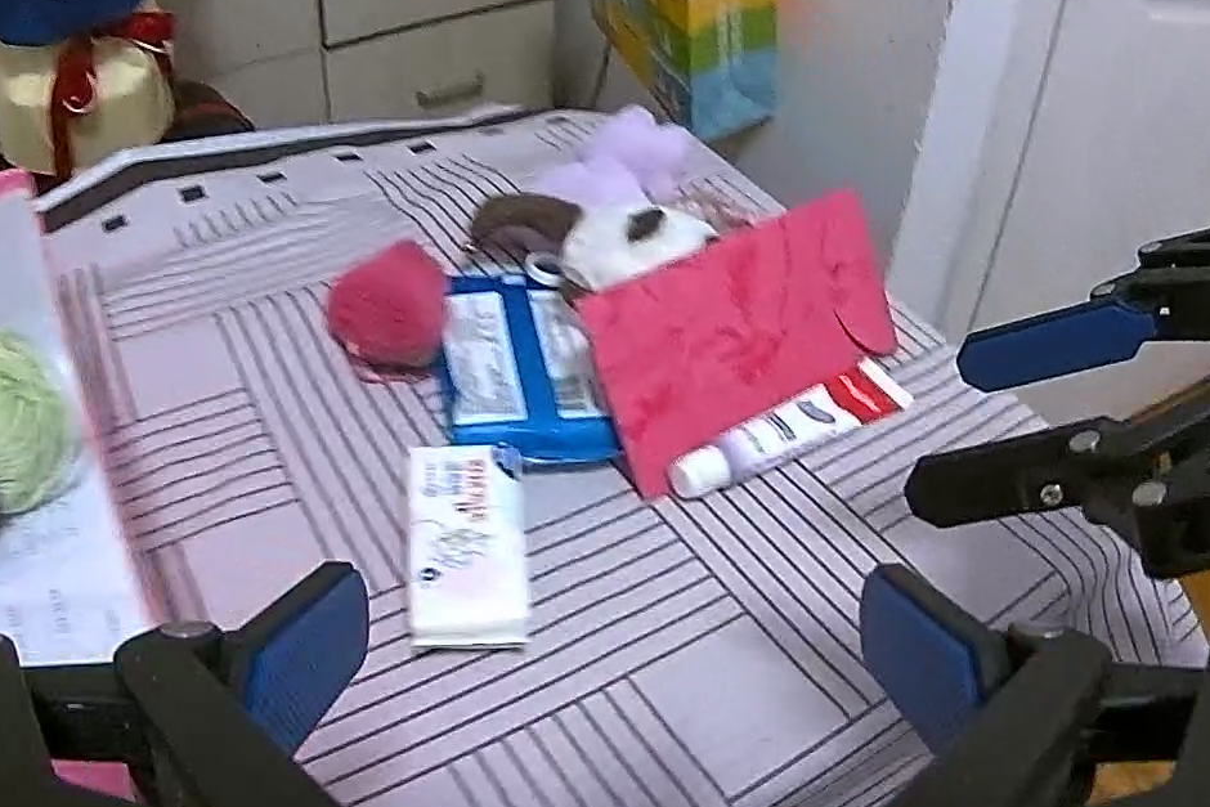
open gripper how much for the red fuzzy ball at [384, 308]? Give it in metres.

0.059 m.

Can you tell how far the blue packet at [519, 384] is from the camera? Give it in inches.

16.2 in.

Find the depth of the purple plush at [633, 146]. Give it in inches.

19.9 in.

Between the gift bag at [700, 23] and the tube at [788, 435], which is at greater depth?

The gift bag.

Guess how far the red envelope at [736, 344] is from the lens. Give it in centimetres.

42.1 cm.

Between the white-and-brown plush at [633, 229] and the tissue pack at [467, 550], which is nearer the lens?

The tissue pack.

